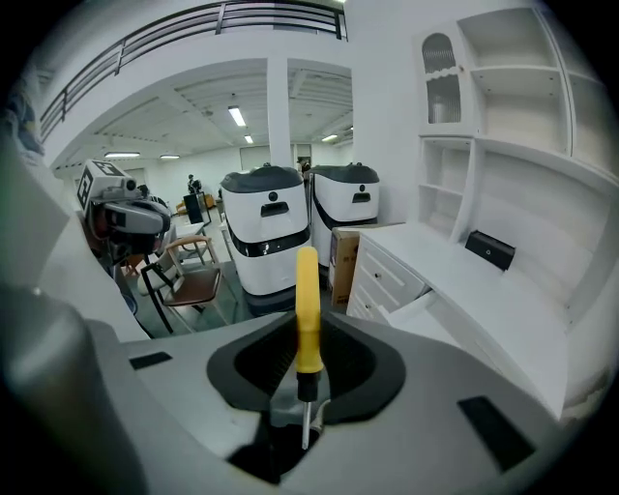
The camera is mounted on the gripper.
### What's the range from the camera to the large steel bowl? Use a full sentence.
This photo doesn't show any large steel bowl.

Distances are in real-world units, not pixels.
### How far off is the point at (292, 259) from the point at (340, 299)? Use a full sentence.
Measured in 3D, the distance from the point at (340, 299) to the point at (292, 259) is 0.517 m.

### Depth of the screwdriver from the viewer? Use a full sentence.
The camera is separated from the screwdriver by 0.101 m.

